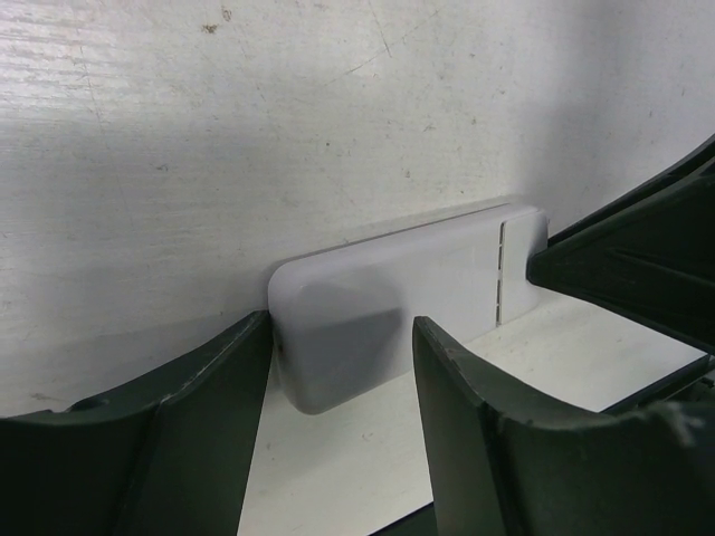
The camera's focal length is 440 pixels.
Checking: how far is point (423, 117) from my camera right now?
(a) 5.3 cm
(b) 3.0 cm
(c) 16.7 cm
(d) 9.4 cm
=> c
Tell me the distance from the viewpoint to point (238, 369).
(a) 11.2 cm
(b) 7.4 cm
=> a
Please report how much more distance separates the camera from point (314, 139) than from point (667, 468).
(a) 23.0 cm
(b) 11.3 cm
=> b
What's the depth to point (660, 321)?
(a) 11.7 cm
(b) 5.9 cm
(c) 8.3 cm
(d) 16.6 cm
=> d
